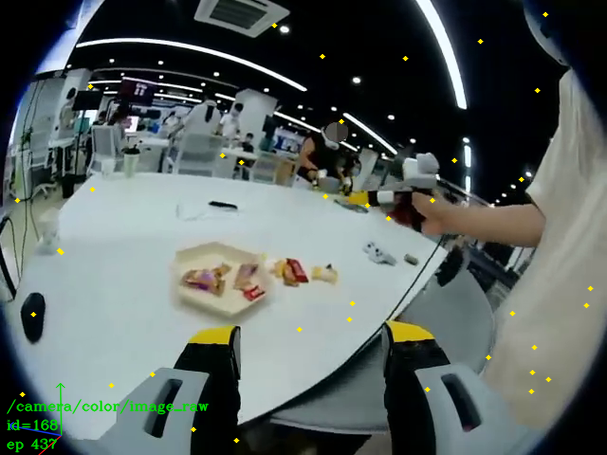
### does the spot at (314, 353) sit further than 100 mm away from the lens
Yes.

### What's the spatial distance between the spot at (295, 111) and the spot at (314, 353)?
Around 6073 mm.

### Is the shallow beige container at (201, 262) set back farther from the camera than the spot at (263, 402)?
Yes.

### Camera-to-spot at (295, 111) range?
Around 5090 mm.

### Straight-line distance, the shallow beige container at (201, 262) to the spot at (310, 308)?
Around 260 mm.

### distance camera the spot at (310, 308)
Around 403 mm.

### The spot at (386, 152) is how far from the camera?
Around 5124 mm.

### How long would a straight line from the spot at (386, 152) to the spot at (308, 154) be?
Around 4301 mm.

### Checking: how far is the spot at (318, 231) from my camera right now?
Around 845 mm.

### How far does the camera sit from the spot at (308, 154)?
Around 1807 mm.

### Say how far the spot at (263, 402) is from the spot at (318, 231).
Around 701 mm.

